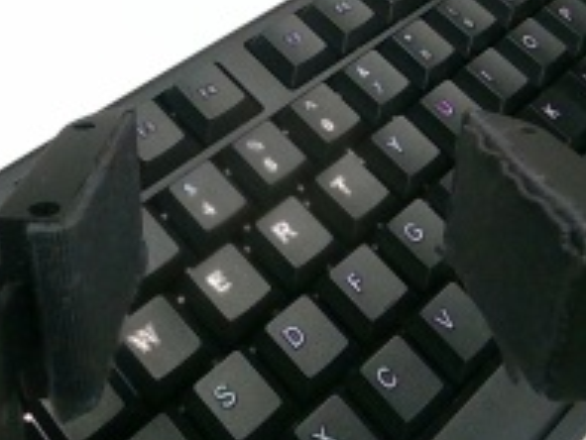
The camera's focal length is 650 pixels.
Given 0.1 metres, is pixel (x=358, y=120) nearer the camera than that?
No.

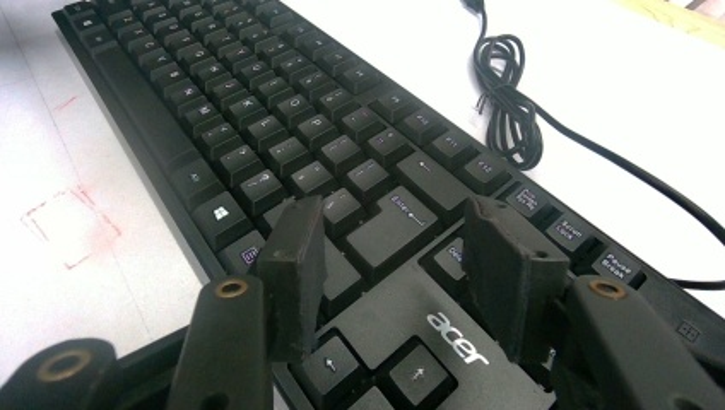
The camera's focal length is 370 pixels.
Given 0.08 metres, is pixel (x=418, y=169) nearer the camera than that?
No.

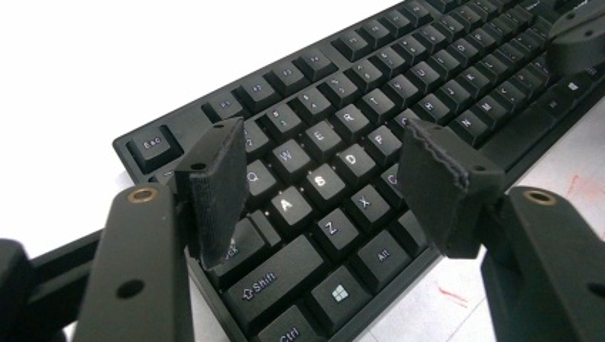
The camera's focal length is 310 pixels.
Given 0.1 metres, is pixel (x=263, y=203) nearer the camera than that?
No.

